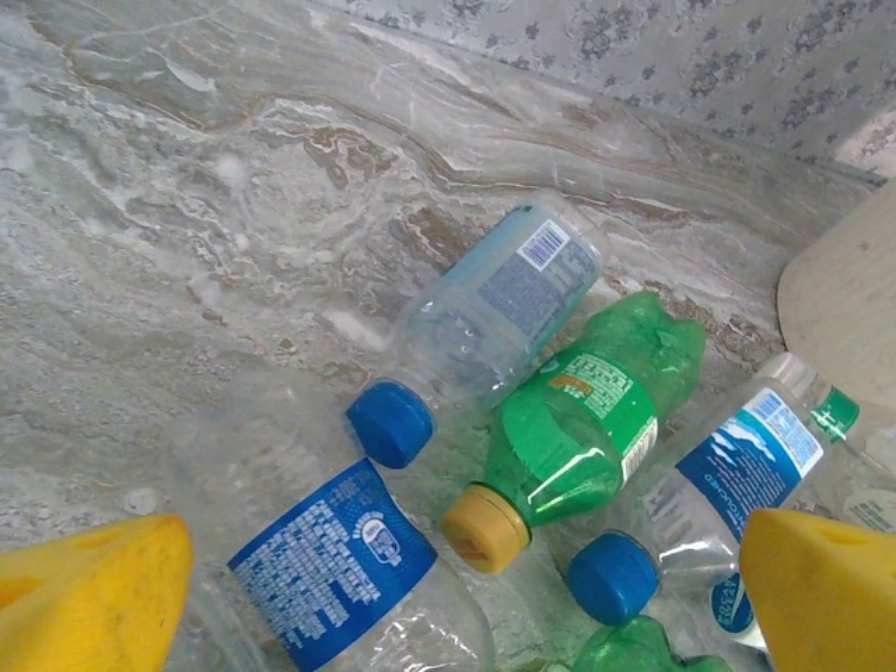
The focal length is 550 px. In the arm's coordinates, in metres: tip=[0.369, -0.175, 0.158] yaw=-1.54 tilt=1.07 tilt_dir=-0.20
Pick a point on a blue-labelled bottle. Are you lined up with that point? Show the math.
Blue-labelled bottle: at (336, 567)
Going straight down, the gripper lands at: (353, 605)
Gap right in the picture ≈ -0.007 m
Gap up in the picture ≈ 0.010 m
Picture right, in the arm's axes = (cos(yaw), sin(yaw)) = (cos(-1.54), sin(-1.54)) = (0.031, -1.000)
Picture up, in the arm's axes = (-sin(yaw), cos(yaw)) = (1.000, 0.031)
Move = gap right · picture right + gap up · picture up = -0.007 · (0.031, -1.000) + 0.010 · (1.000, 0.031) = (0.010, 0.007) m
Target = tip + move = (0.369, -0.175) + (0.010, 0.007) = (0.379, -0.168) m
Distance to move = √(0.010² + 0.007²) = 0.012 m
Lined up (within 0.02 m)? 0.012 < 0.02, so yes
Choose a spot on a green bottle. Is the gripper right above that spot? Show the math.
Green bottle: at (595, 413)
Going straight down, the gripper lands at: (353, 605)
Gap right in the picture ≈ 0.086 m
Gap up in the picture ≈ 0.071 m
Picture right, in the arm's axes = (cos(yaw), sin(yaw)) = (cos(-1.54), sin(-1.54)) = (0.031, -1.000)
Picture up, in the arm's axes = (-sin(yaw), cos(yaw)) = (1.000, 0.031)
Move = gap right · picture right + gap up · picture up = 0.086 · (0.031, -1.000) + 0.071 · (1.000, 0.031) = (0.074, -0.084) m
Target = tip + move = (0.369, -0.175) + (0.074, -0.084) = (0.443, -0.259) m
Distance to move = √(0.074² + (-0.084)²) = 0.112 m
Lined up (within 0.02 m)? 0.112 ≥ 0.02, so no
